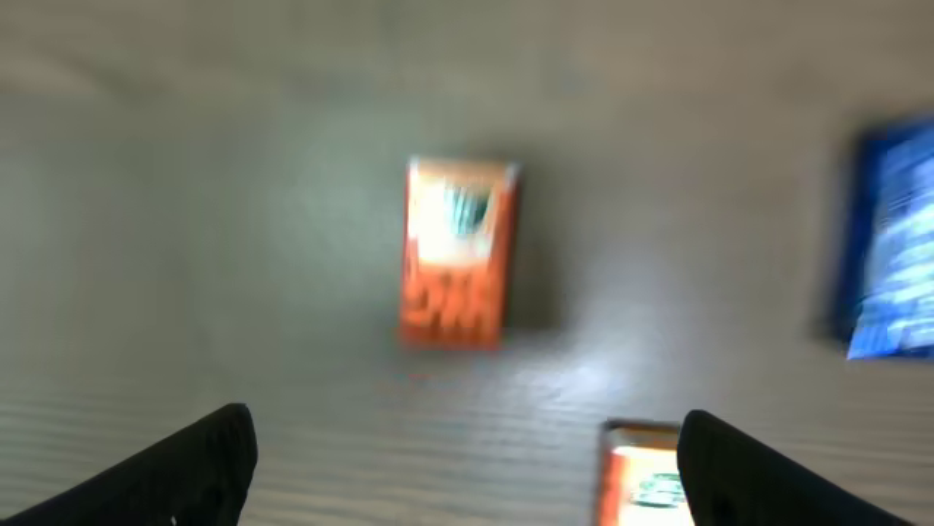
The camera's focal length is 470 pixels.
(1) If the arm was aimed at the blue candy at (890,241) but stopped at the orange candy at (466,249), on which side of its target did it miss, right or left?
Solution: left
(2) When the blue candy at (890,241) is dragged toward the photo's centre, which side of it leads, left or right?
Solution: left
